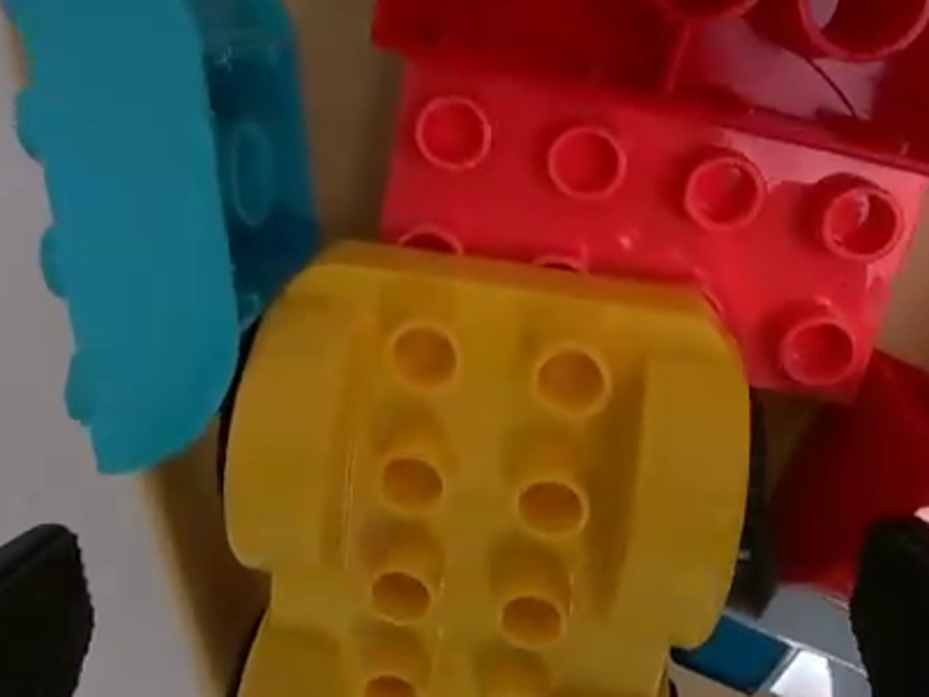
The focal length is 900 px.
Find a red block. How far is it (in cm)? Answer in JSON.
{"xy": [542, 220], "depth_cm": 10.6}
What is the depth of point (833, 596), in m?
0.112
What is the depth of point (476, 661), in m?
0.104
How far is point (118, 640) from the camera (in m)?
0.161
